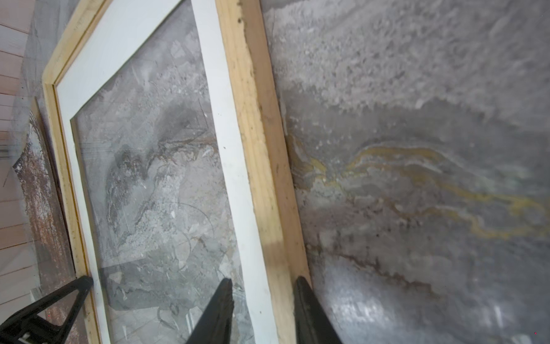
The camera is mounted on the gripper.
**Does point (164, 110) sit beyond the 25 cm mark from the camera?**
nope

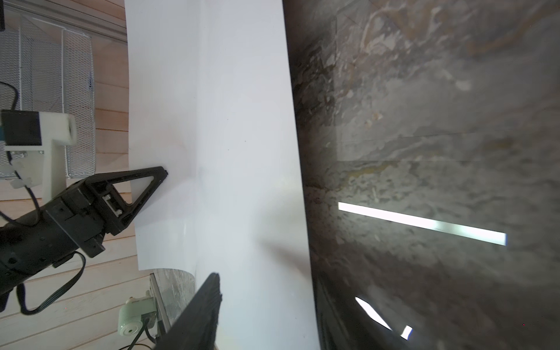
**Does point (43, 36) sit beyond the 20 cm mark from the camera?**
yep

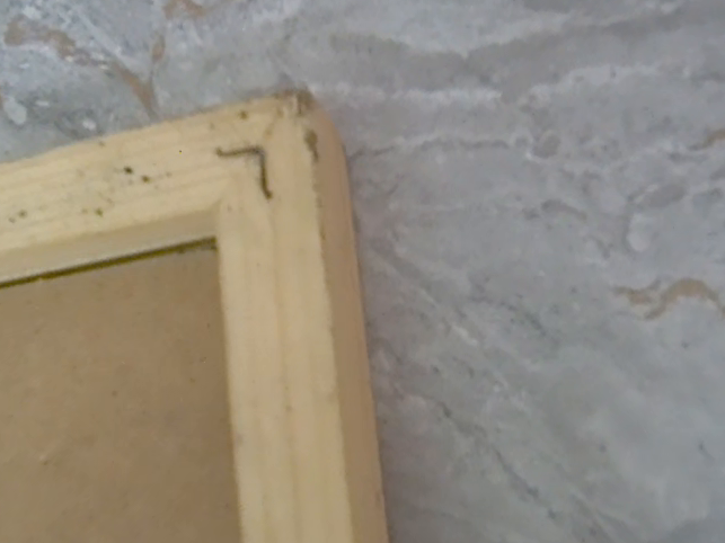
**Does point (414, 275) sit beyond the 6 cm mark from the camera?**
yep

